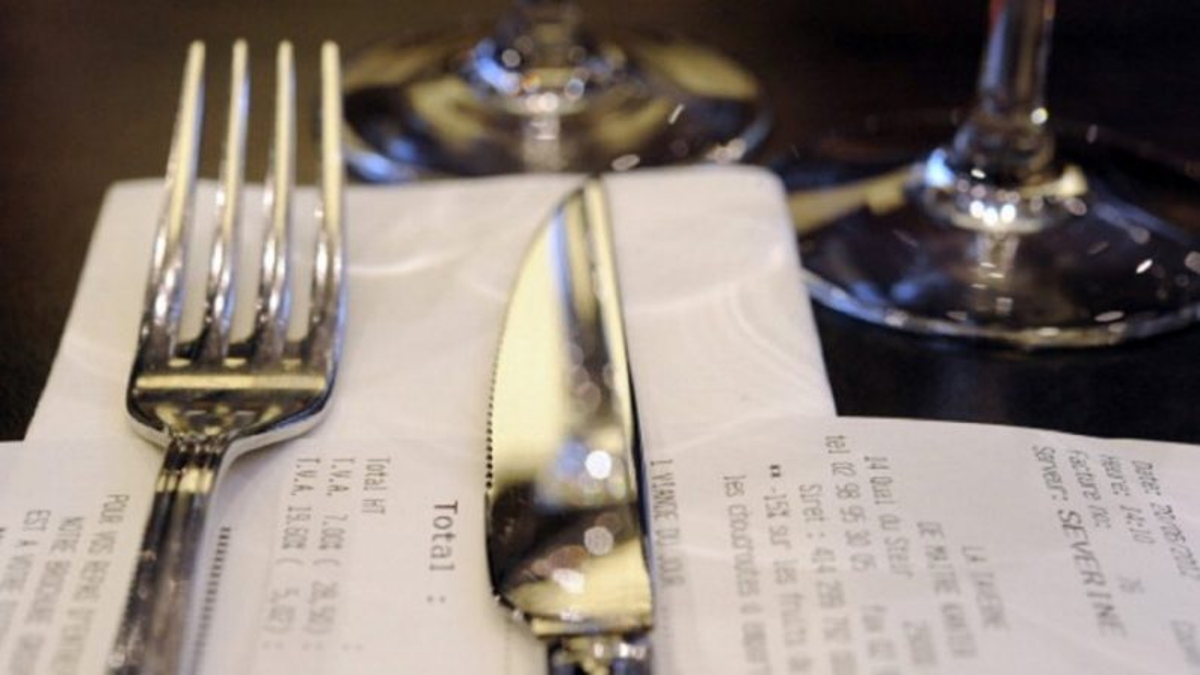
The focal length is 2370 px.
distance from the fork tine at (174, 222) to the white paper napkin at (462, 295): 41 millimetres.
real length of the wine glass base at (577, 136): 71 millimetres.
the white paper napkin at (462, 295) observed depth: 330 millimetres.
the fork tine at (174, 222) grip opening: 4 millimetres.
